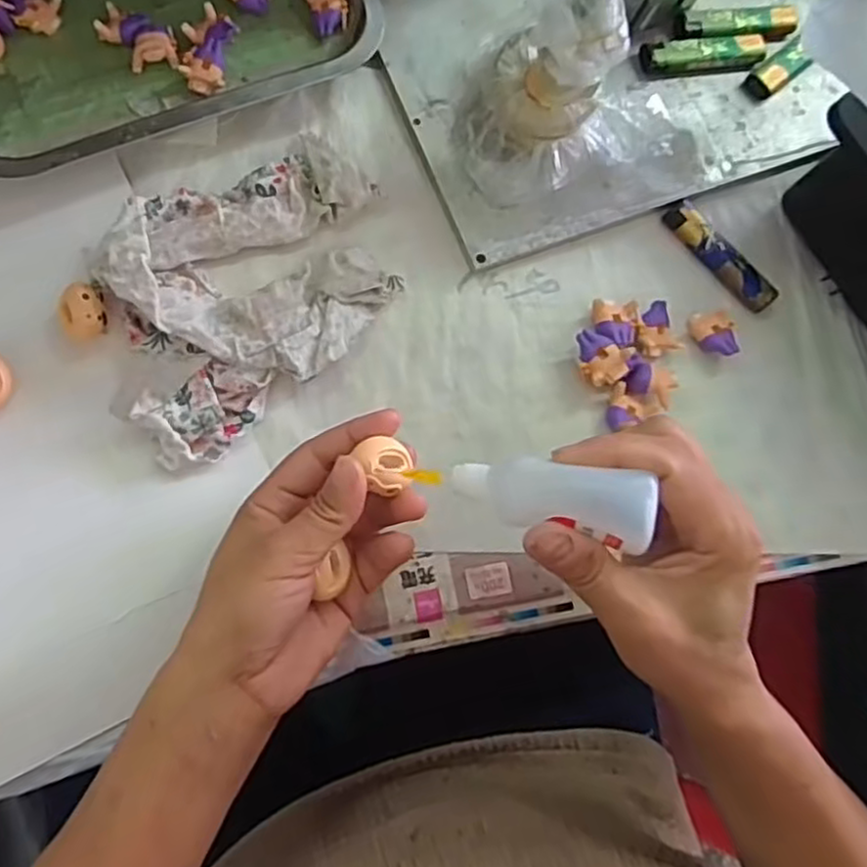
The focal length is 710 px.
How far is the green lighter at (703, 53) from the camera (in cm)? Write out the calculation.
Opposite edges: (638, 62), (767, 49)
Physical span ≈ 8.4 cm
Span in the image = √((767 − 638)² + (62 − 49)²) = 130 px
Depth = focal length × physical span ÷ span in the image = 710 × 8.4 ÷ 130 = 45.9 cm
